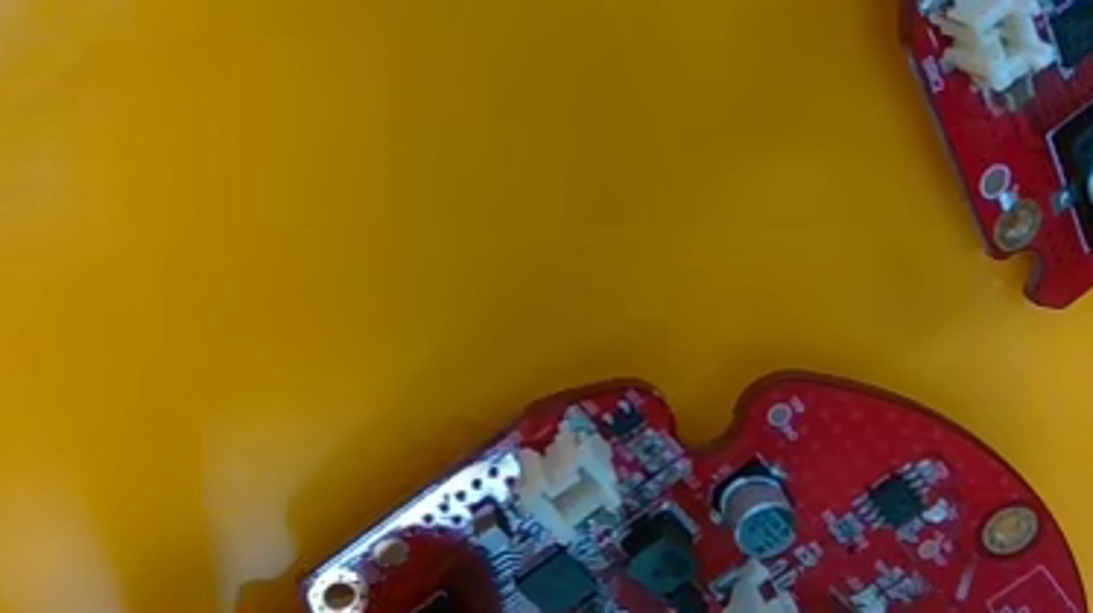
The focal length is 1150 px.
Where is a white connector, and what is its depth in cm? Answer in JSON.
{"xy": [995, 36], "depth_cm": 10.1}
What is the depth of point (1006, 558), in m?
0.121
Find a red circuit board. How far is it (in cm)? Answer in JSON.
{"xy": [924, 599], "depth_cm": 12.1}
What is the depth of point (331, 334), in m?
0.112
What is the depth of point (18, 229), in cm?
10.2
